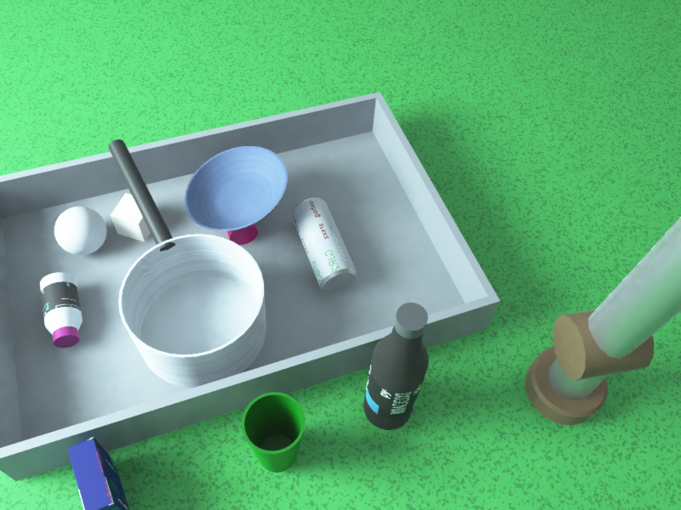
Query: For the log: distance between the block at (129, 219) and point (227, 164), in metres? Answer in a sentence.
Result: The estimated distance from point (227, 164) to the block at (129, 219) is 0.158 m.
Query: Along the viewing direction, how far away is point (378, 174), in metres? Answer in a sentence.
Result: Point (378, 174) sits 1.001 m from the camera.
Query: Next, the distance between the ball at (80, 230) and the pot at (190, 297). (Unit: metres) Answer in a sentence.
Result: The ball at (80, 230) and the pot at (190, 297) are 0.169 m apart.
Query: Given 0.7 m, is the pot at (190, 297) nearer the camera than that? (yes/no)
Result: No.
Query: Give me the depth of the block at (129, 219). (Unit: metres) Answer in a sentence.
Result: Seen from the camera, the block at (129, 219) lies at a depth of 0.880 m.
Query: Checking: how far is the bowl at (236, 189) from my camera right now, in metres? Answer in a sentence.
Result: The camera's distance to the bowl at (236, 189) comes out to 0.911 m.
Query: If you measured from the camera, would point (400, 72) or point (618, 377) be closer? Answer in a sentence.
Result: In the comparison between point (400, 72) and point (618, 377), the closer to the camera is point (618, 377).
